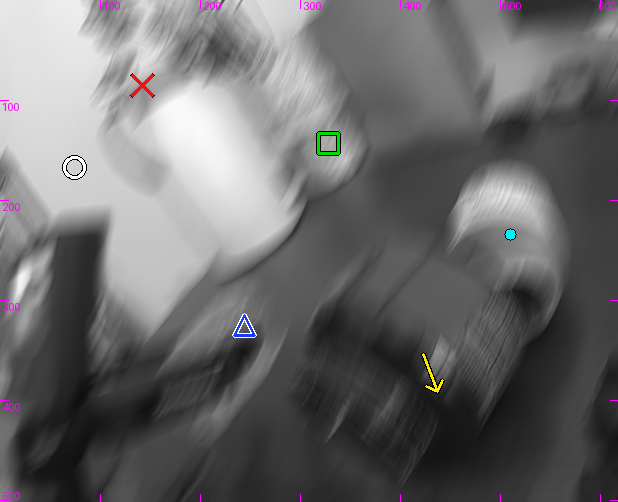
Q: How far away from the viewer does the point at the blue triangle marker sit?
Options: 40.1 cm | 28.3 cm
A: 28.3 cm
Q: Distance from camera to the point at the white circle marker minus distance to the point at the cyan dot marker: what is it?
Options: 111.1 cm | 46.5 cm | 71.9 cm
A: 111.1 cm
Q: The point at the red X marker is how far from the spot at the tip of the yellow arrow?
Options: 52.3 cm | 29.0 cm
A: 52.3 cm
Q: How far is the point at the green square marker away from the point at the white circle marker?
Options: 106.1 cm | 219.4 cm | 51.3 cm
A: 106.1 cm
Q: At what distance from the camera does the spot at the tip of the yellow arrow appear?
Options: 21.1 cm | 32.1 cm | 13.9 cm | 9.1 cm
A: 13.9 cm
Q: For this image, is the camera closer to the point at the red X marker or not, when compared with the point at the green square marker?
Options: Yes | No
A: Yes
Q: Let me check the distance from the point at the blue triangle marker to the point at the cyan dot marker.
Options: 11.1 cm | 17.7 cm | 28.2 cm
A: 17.7 cm
